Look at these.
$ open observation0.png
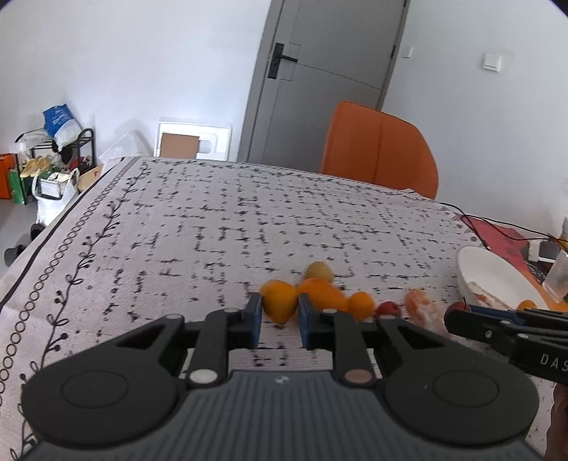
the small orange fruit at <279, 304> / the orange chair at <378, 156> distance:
783 mm
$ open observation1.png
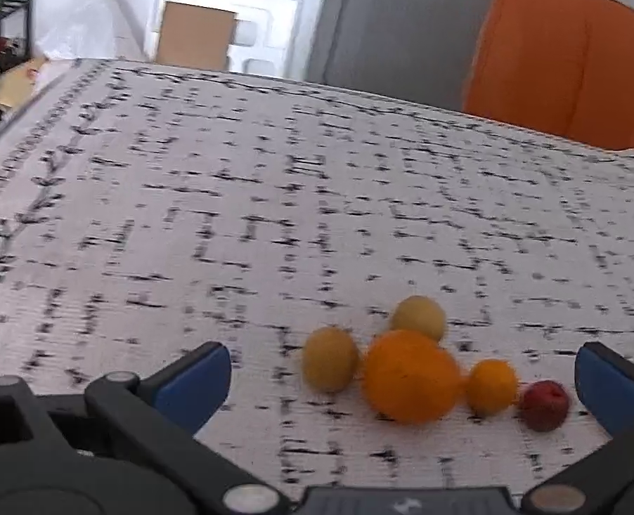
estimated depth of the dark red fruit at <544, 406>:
214 mm
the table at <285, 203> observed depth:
318 mm
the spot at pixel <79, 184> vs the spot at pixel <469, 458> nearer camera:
the spot at pixel <469, 458>
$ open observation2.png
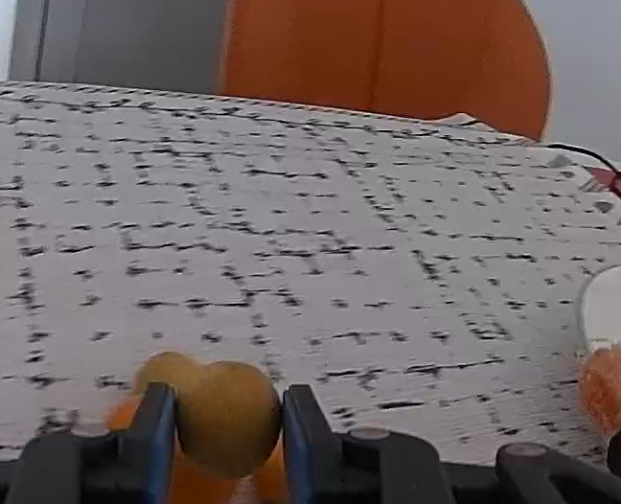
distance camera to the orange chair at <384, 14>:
831 mm
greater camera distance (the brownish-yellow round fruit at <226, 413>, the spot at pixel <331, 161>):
the spot at pixel <331, 161>
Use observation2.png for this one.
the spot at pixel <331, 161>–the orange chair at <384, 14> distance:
453 mm
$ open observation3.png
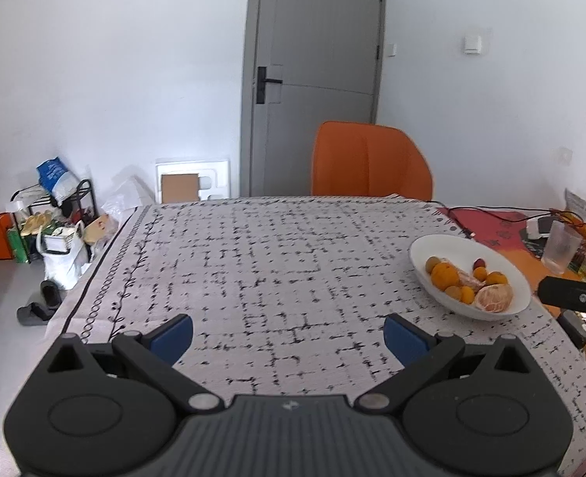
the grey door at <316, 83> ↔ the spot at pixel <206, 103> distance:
681 mm
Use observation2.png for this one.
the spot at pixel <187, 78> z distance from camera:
1729 mm
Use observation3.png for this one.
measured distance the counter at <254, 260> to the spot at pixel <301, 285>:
80 mm
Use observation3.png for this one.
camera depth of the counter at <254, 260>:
405 mm
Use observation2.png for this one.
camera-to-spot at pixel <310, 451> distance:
110 mm
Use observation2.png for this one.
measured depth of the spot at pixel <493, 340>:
333 mm
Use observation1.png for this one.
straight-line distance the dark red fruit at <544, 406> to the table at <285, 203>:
189 mm
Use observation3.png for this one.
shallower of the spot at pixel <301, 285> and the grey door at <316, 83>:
the spot at pixel <301, 285>
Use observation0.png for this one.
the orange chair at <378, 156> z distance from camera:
793 mm
